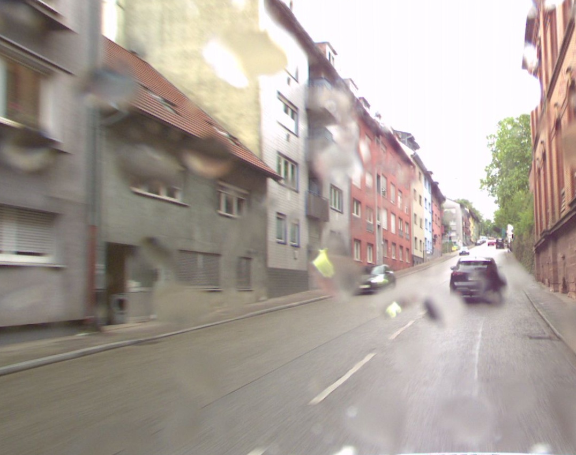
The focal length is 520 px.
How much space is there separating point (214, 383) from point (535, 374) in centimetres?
414

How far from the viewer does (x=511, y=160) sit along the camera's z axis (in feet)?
233

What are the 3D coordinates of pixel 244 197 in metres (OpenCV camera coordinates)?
(-1.45, -1.13, 22.09)

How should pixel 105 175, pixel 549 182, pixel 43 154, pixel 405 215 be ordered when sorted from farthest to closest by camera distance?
pixel 405 215
pixel 549 182
pixel 105 175
pixel 43 154

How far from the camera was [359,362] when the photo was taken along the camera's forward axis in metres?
7.82

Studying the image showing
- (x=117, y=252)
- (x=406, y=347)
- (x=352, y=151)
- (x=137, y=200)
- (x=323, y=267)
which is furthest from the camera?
(x=352, y=151)

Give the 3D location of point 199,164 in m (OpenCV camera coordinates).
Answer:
(-2.58, -2.00, 18.86)

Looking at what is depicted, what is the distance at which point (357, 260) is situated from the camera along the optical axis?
1404 inches

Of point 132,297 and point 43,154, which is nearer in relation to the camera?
point 43,154

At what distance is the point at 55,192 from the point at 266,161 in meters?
10.9

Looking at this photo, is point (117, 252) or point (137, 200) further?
point (117, 252)

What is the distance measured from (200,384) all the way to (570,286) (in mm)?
13367

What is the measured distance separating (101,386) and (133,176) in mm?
9322

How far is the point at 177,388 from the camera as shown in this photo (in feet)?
23.3

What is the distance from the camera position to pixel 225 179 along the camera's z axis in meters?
20.3

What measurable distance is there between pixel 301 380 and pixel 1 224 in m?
8.37

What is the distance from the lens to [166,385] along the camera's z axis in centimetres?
742

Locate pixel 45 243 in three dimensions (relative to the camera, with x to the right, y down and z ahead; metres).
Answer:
(-5.00, 0.40, 13.67)

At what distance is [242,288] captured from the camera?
2128cm

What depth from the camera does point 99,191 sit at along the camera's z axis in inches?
578

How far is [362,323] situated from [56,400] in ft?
22.6

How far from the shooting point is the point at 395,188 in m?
49.2

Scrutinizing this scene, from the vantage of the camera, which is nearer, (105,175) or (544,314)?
(544,314)
